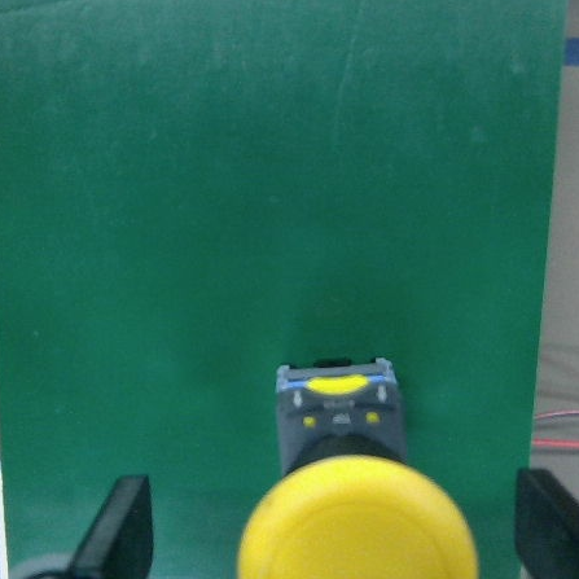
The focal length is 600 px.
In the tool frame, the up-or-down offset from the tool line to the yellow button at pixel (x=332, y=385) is 3 centimetres up.
